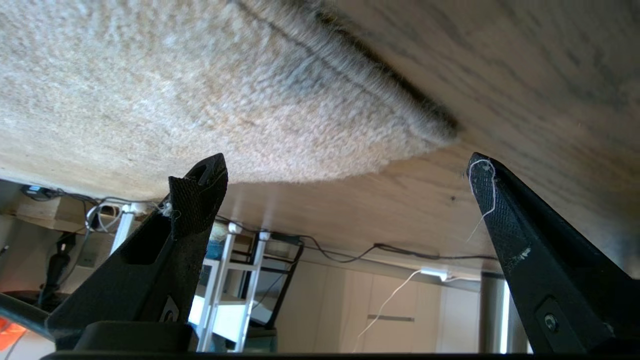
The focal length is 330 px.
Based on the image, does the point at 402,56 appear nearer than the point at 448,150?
Yes

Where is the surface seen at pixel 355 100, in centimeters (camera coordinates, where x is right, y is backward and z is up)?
(2.0, -17.3, 4.5)

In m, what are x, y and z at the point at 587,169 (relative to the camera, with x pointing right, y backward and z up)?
(0.190, -0.226, 0.012)

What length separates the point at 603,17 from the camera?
0.109 metres

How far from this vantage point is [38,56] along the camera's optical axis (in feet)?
0.578

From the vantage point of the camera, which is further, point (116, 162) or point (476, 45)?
point (116, 162)

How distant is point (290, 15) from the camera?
12.2 centimetres

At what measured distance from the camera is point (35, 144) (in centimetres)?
38.4

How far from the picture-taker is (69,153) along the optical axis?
40.8cm

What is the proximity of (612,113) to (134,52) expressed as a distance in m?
0.240

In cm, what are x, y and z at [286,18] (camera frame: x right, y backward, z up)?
(-1.2, -12.3, 6.4)

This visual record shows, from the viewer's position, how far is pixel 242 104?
7.65 inches

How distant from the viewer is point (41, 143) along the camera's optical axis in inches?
14.74

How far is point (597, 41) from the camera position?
0.392 feet

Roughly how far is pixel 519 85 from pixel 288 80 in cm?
11.0

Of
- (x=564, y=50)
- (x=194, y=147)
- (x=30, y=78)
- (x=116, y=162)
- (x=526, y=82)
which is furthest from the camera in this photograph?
(x=116, y=162)

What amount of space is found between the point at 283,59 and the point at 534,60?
107 mm

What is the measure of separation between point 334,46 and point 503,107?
99 millimetres

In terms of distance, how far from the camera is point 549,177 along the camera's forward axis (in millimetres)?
247

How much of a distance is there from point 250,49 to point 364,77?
2.11 inches

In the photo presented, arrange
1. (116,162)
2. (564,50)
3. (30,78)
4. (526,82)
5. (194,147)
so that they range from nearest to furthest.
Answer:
(564,50), (526,82), (30,78), (194,147), (116,162)

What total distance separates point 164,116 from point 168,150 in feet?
0.313

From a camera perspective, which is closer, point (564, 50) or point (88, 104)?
point (564, 50)
